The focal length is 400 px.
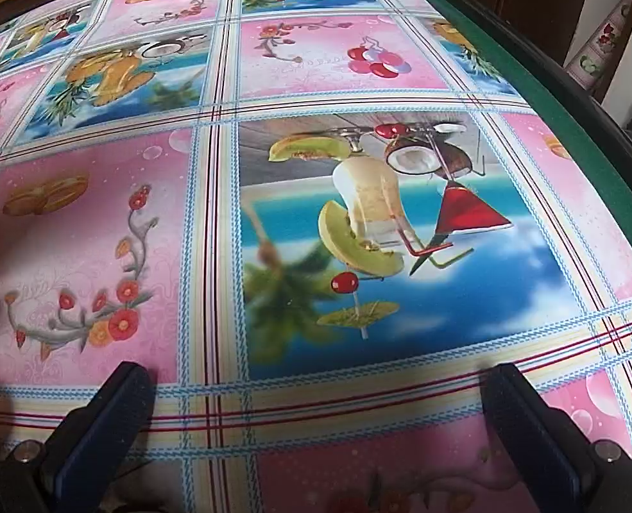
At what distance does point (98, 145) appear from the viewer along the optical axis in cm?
17.9

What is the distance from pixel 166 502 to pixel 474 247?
0.447 feet

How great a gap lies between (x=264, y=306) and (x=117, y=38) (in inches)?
11.41

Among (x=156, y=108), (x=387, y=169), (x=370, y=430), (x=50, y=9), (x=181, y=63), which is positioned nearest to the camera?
(x=370, y=430)

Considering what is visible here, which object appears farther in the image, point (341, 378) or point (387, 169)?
point (387, 169)

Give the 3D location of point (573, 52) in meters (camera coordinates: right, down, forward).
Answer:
(0.981, -0.774, 1.122)

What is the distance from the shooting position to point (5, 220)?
0.494ft

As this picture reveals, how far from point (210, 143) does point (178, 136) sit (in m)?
0.02

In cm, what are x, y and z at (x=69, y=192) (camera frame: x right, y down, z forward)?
(-11.7, -3.0, 16.0)

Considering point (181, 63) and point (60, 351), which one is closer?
point (60, 351)

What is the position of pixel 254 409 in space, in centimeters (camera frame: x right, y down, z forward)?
(-1.8, 4.5, 10.8)

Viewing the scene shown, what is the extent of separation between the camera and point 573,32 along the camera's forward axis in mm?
1068

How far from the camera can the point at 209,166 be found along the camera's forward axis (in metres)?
0.17

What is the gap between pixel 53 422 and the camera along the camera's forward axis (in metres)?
0.10

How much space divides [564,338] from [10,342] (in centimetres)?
20.6

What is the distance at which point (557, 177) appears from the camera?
6.61 inches

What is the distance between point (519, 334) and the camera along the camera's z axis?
121 mm

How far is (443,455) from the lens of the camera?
3.90 inches

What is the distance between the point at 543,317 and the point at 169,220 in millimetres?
147

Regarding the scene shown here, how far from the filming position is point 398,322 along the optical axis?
0.410 feet

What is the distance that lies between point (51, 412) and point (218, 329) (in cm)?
6.7

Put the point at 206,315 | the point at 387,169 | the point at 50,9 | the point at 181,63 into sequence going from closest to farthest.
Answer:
the point at 206,315 < the point at 387,169 < the point at 181,63 < the point at 50,9
